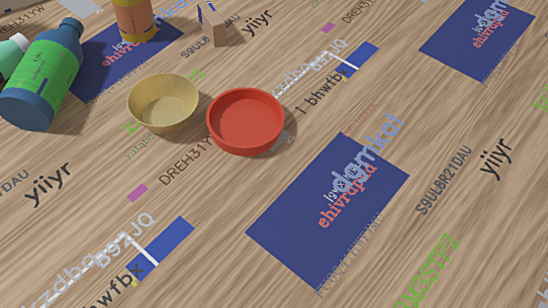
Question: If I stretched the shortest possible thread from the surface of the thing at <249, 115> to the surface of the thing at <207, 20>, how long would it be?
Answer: 10 centimetres.

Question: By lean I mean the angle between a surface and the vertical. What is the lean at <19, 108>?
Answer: 0°.

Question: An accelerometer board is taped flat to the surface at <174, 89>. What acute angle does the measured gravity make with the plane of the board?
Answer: 23°.

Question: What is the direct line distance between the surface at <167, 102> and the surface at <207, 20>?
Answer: 13 centimetres.

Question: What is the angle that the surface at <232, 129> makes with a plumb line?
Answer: 90°.

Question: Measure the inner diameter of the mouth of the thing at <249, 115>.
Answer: 9 centimetres.

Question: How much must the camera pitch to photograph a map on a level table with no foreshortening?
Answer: 35°.

